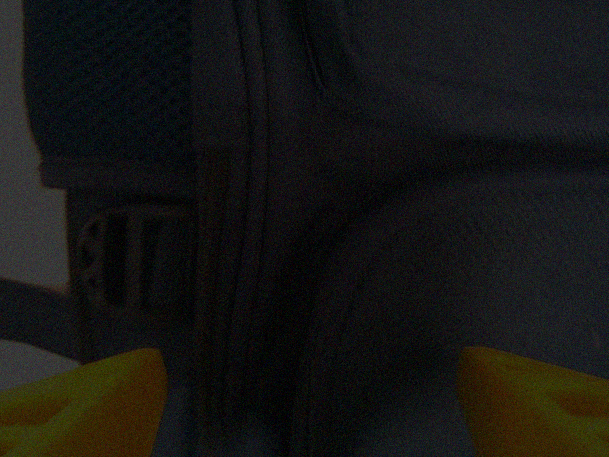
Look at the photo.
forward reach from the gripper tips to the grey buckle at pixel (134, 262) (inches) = 1.1
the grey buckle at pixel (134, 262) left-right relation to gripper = left
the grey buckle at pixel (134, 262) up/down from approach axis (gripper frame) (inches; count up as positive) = 0.5
